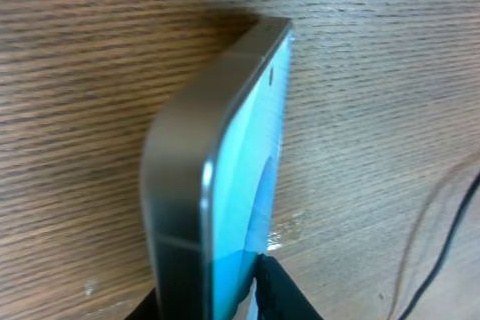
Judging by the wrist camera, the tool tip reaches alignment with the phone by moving up.
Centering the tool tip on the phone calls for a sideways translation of 0.002 meters to the left.
